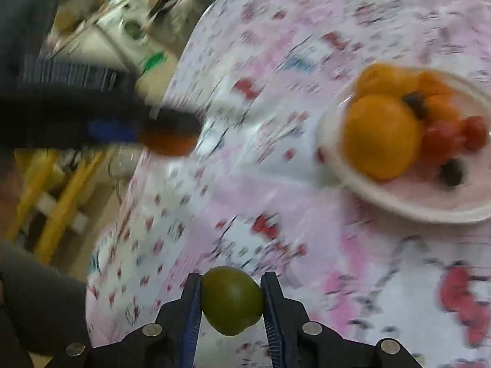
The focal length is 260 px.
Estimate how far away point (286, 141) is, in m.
0.23
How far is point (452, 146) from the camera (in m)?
0.13
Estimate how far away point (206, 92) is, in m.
0.33
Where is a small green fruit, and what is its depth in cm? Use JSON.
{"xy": [231, 301], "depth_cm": 10.8}
